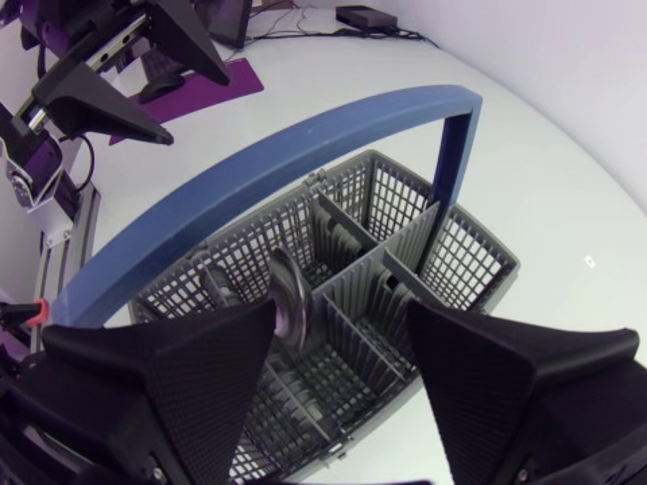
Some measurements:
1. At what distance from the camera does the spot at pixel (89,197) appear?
0.362 m.
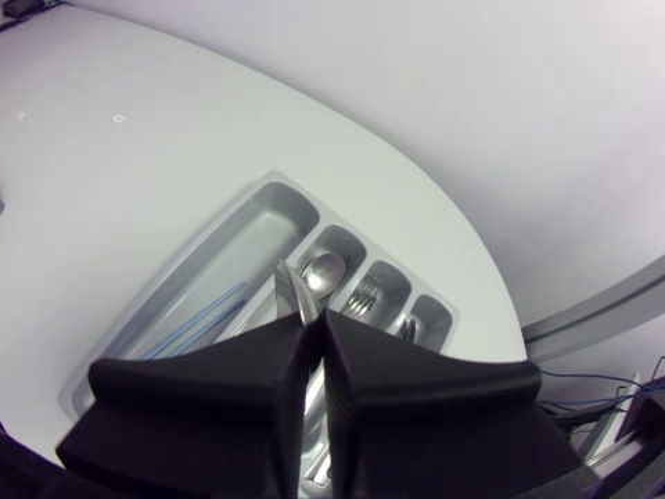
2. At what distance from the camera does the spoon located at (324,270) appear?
0.359 m.
